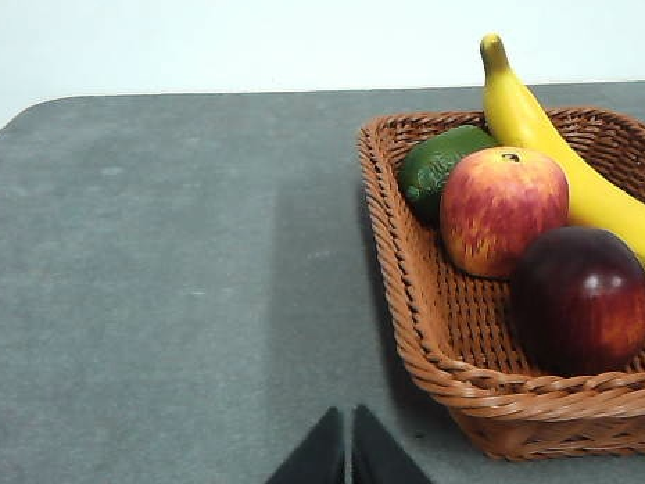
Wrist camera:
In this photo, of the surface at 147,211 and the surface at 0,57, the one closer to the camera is the surface at 147,211.
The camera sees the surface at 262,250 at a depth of 0.411 meters.
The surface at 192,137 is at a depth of 0.592 meters.
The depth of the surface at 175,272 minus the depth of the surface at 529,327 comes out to 0.111 meters.
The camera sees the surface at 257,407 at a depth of 0.288 meters.
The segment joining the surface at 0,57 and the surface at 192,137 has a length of 0.245 meters.
